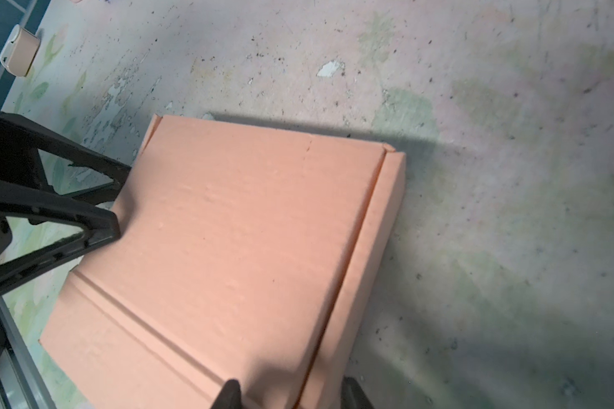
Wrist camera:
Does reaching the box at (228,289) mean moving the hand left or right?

left

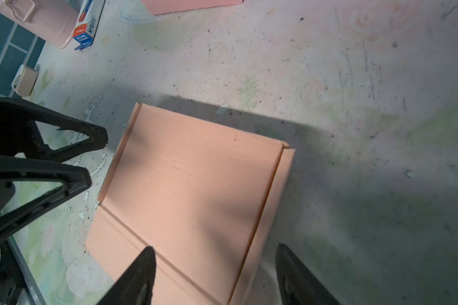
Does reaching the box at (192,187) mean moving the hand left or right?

left

